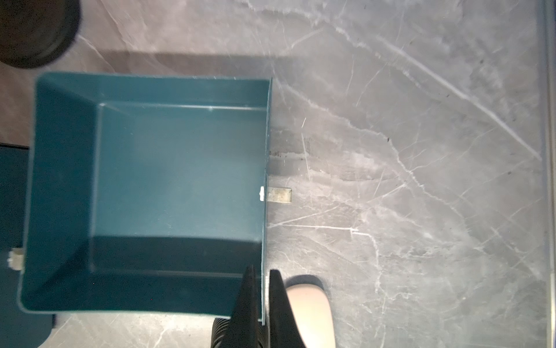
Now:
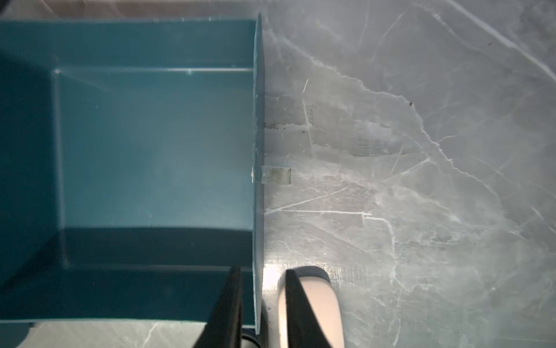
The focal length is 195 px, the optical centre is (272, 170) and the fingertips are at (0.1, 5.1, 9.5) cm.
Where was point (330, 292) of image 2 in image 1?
[324, 299]
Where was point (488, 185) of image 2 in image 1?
[454, 208]
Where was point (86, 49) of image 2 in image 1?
[131, 90]
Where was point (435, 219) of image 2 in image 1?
[411, 235]
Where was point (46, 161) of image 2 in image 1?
[86, 178]
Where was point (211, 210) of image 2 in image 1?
[222, 223]
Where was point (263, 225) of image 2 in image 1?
[266, 237]
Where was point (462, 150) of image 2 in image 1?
[431, 177]
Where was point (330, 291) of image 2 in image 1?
[324, 298]
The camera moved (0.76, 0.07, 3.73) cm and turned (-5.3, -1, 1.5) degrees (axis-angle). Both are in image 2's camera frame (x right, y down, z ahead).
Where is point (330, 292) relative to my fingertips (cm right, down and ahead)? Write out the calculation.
Match in image 1: (324, 299)
Lens distortion: small, but non-square pixels can throw off triangulation
Depth ≈ 17.8 cm
Right of the camera ≈ 5.4 cm
Down from the camera ≈ 10.4 cm
Offset = (right, down, depth) − fingertips = (5.4, 10.4, 17.8) − (0.1, 5.1, 9.5) = (5.3, 5.3, 8.3) cm
Would closing now pinch that exact spot? no
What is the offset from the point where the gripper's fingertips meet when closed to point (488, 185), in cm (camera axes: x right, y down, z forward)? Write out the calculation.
Match in image 1: (454, 208)
Lens distortion: small
Without the rotation = (454, 208) rotated by (5.3, 1, -1.5) degrees = (459, 185)
Parallax in x = 459 − 488 = -29 px
Pixels from centre = 459 − 272 = 187 px
Depth = (focal length × move right − pixels from centre × move ahead) ÷ parallax = (195 × 0.76 − 187 × 3.73) ÷ (-29) = (148.2 − 697.51) ÷ (-29) = -549.31 ÷ (-29) = 18.9 cm
Right of the camera ≈ 21.1 cm
Down from the camera ≈ 1.4 cm
Offset = (right, down, depth) − fingertips = (21.1, 1.4, 18.9) − (0.1, 5.1, 9.5) = (21.0, -3.7, 9.4) cm
Would closing now pinch that exact spot? no
